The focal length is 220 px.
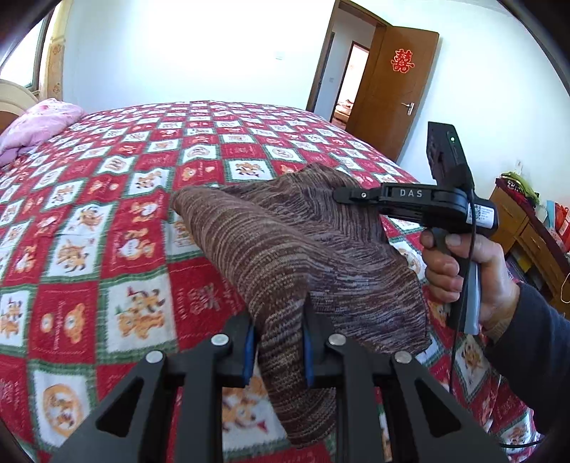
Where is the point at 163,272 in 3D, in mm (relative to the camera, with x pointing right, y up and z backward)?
(-119, -31, -201)

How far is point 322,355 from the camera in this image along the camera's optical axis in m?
0.072

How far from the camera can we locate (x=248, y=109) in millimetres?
917

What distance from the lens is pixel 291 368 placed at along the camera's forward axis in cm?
8.7

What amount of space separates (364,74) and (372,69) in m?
0.159

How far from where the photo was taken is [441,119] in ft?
4.738

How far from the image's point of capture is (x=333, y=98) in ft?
11.739

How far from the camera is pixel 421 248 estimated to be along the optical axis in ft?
1.062

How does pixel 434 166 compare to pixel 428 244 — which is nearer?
pixel 434 166

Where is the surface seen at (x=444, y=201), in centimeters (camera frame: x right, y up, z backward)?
(13.7, 3.4, -13.9)

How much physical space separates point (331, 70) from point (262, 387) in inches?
182.76

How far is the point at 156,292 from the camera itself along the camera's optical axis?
0.603 ft

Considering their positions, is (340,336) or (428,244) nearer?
(340,336)

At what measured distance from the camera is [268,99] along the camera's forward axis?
187.3 cm

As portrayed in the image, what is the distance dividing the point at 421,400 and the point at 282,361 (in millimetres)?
62

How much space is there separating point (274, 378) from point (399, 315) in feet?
0.368

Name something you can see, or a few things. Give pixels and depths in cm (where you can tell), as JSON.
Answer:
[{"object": "red patchwork bedspread", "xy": [107, 214], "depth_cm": 24.3}, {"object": "open wooden door", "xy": [392, 86], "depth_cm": 173.2}, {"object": "wooden dresser", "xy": [527, 221]}, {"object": "pink pillow", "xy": [39, 121]}, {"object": "brown striped knit garment", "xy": [285, 249], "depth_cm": 11.3}]
